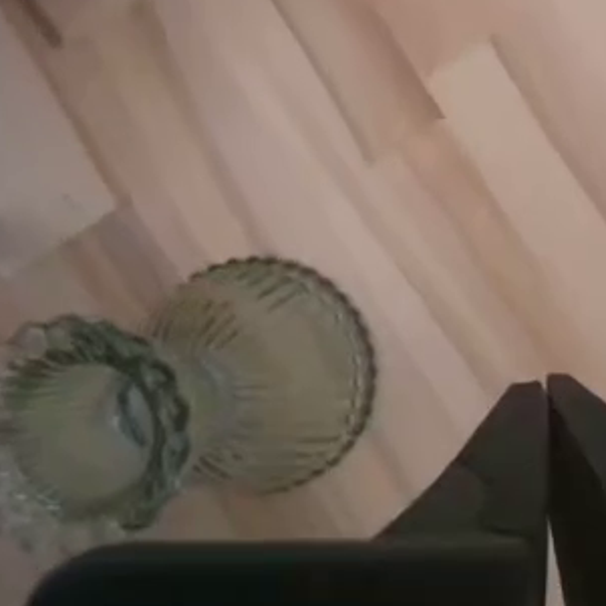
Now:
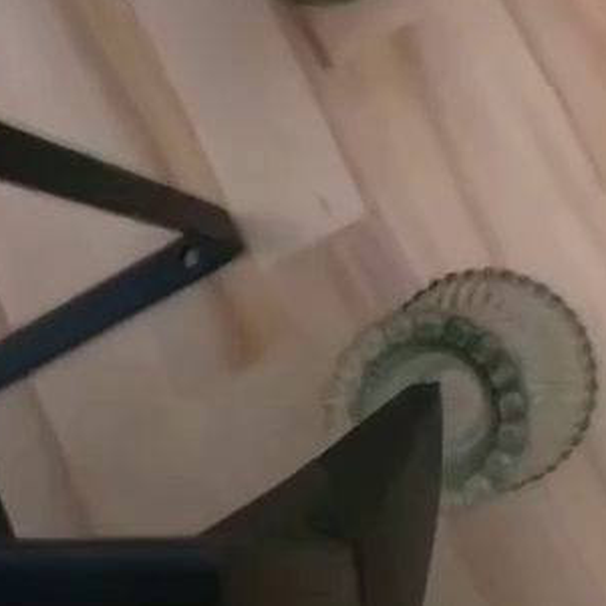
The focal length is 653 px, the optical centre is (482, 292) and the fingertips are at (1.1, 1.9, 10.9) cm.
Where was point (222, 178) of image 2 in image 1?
out of view
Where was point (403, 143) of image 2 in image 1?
[149, 125]
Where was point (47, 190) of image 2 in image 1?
out of view
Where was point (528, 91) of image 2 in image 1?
[281, 59]
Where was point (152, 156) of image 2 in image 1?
out of view
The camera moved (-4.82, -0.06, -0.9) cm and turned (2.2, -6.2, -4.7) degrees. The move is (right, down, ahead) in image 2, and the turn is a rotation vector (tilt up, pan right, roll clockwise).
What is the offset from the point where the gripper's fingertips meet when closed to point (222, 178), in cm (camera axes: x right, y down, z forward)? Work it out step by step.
In image 1: out of view, so can't triangulate
Estimated depth ≈ 22.3 cm
Right of the camera = (x − centre x) × depth / focal length = (222 − 482) × 22.3 / 653 = -8.9 cm
Down from the camera = (y − centre y) × depth / focal length = (178 − 292) × 22.3 / 653 = -3.9 cm
Offset = (right, down, depth) − fingertips = (-8.9, -3.9, 22.3) − (1.1, 1.9, 10.9) = (-10.0, -5.8, 11.4) cm
Between the fingers? no
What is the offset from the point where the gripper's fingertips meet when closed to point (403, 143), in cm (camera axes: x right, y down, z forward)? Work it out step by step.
In image 1: (149, 125)
Lens distortion: small
With the camera's turn undone = (149, 125) rotated by (-2.2, 6.2, 4.7) degrees = (249, 136)
Parallax in x = 249 − 403 = -154 px
Pixels from centre = 249 − 482 = -233 px
Depth = (focal length × move right − pixels from centre × move ahead) / parallax = (653 × (-4.82) − (-233) × (-0.9)) / (-154) = (-3147.46 − 209.7) / (-154) = -3357.16 / (-154) = 21.8 cm
Right of the camera = (x − centre x) × depth / focal length = (403 − 482) × 21.8 / 653 = -2.6 cm
Down from the camera = (y − centre y) × depth / focal length = (143 − 292) × 21.8 / 653 = -5.0 cm
Offset = (right, down, depth) − fingertips = (-2.6, -5.0, 21.8) − (1.1, 1.9, 10.9) = (-3.7, -6.9, 10.9) cm
Between the fingers? no
